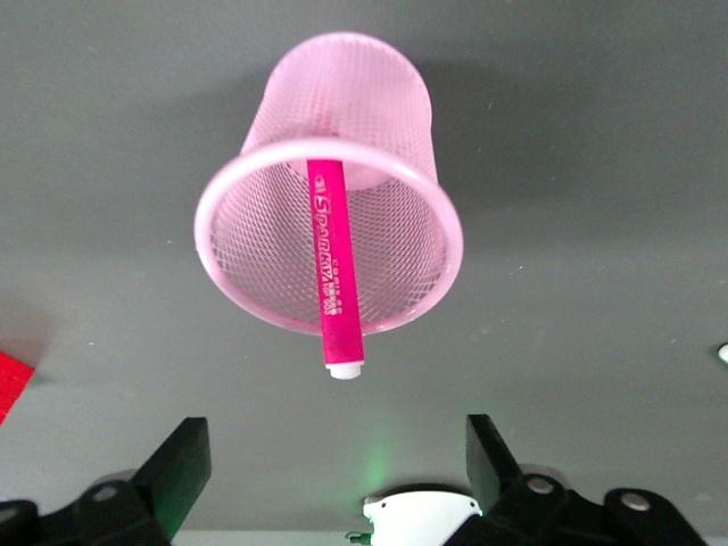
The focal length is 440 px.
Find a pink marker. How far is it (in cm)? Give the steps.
Pixel: (337, 296)
Opposite edges: (316, 270), (354, 267)
Span in pixels = sqrt((354 - 316)^2 + (270 - 267)^2) = 38 px
True span: about 1.4 cm
Distance = focal length * true span / span in pixels = 440 * 1.4 / 38 = 16.2 cm
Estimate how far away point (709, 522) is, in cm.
66.8
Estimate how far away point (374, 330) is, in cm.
18.0
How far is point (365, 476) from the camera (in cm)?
57.4
